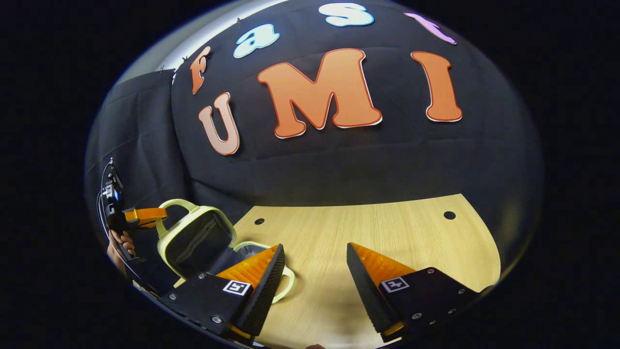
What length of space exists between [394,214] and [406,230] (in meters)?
0.110

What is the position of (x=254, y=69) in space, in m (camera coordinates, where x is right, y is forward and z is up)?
(-0.215, 0.409, 0.461)

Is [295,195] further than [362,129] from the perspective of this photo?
Yes

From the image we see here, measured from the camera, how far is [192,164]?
745 mm

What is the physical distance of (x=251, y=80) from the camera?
43.3cm

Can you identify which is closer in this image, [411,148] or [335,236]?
[411,148]

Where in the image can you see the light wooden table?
(378, 232)

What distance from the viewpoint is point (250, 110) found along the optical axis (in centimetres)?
49.6

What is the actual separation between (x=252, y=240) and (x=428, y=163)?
78.5 centimetres

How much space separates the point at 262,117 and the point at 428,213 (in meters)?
0.770

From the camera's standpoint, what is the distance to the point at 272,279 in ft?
0.306

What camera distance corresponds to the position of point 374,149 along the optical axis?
47.3 cm

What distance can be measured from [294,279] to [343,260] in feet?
0.552

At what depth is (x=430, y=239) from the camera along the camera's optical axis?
14.87 inches

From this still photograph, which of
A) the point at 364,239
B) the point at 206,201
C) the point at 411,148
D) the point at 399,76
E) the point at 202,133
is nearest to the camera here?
the point at 399,76

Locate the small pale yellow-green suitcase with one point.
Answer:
(167, 237)

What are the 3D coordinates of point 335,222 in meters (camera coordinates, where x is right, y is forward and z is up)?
(0.098, 0.607, -0.200)

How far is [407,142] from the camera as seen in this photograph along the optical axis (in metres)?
0.426

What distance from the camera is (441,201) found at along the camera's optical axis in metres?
0.509
